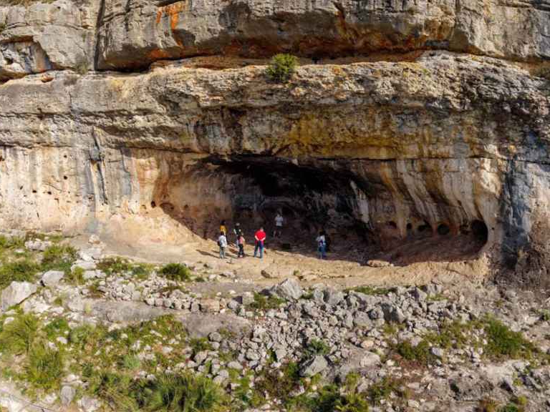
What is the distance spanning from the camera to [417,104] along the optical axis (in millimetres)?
11254

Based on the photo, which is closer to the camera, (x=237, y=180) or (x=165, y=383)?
(x=165, y=383)

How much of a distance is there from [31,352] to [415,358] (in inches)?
307

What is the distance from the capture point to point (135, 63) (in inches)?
546

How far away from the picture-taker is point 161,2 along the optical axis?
12989mm

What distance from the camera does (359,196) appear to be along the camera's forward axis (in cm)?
1489

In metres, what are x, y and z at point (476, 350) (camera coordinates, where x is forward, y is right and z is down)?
(9.22, 4.21, 3.03)

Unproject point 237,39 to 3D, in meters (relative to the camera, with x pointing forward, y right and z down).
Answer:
(12.45, -1.04, -4.62)

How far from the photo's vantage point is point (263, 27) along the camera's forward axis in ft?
39.3

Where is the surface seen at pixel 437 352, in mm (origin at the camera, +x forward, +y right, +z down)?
(9012, 3302, 2979)

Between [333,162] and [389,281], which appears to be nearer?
[389,281]

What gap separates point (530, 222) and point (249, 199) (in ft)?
31.6

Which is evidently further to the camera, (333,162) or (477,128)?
(333,162)

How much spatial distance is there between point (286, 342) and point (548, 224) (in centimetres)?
711

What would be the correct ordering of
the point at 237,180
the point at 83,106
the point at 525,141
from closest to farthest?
the point at 525,141 < the point at 83,106 < the point at 237,180

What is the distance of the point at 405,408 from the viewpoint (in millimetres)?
8125

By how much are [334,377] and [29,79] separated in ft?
42.8

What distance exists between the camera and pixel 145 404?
8.49 m

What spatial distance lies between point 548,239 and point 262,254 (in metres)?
8.03

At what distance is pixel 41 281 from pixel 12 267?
2.83 ft

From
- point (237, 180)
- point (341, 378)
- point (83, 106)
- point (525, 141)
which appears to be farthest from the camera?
point (237, 180)

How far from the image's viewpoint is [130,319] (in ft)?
33.6

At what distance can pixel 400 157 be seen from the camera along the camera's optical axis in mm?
12483
